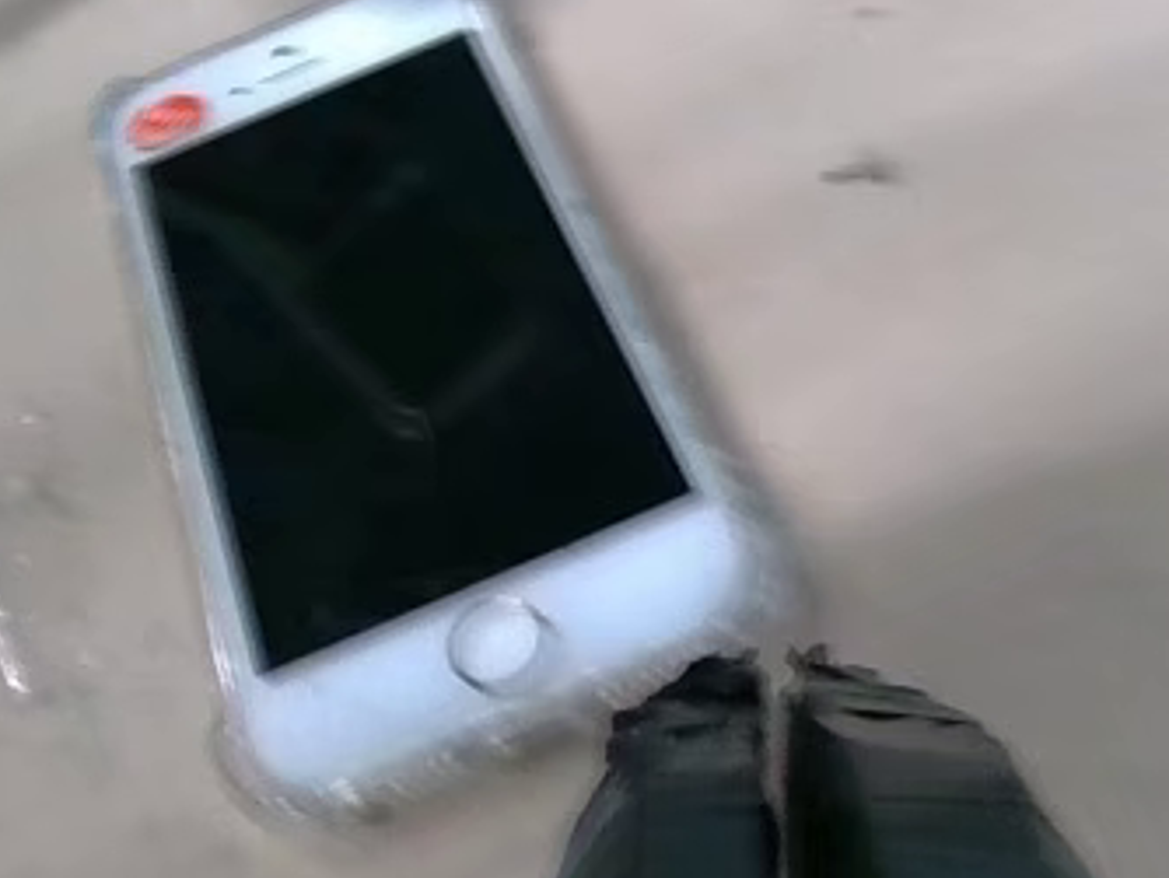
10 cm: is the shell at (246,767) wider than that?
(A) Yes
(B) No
B
